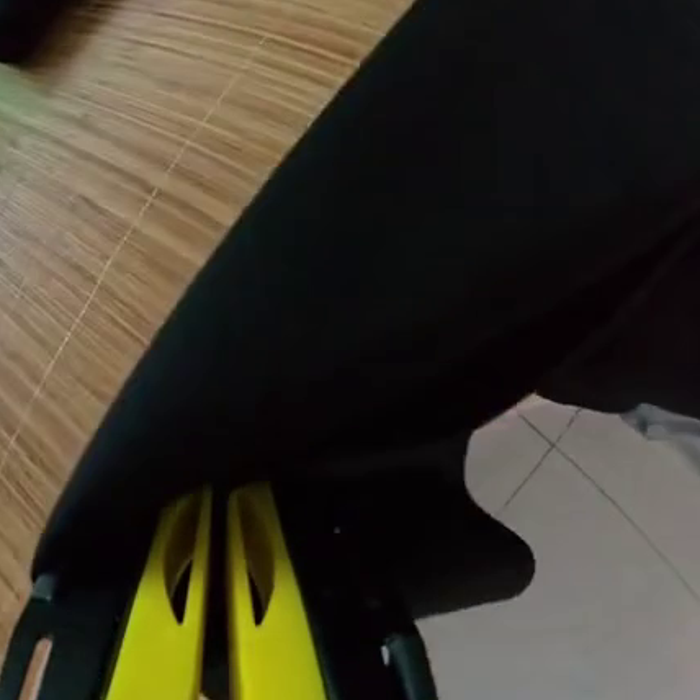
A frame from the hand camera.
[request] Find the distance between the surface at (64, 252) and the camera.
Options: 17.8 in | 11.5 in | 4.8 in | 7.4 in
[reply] 11.5 in
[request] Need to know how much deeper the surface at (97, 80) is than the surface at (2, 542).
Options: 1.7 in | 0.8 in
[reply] 1.7 in
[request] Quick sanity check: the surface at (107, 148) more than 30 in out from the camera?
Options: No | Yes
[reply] No
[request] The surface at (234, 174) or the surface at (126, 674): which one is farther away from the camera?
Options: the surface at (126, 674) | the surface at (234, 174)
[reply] the surface at (234, 174)
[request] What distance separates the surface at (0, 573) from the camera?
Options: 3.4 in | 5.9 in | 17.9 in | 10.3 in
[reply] 10.3 in
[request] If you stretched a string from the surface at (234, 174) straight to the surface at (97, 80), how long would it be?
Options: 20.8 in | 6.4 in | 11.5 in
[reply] 6.4 in
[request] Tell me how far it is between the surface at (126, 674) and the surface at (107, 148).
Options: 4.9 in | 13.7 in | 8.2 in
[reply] 13.7 in
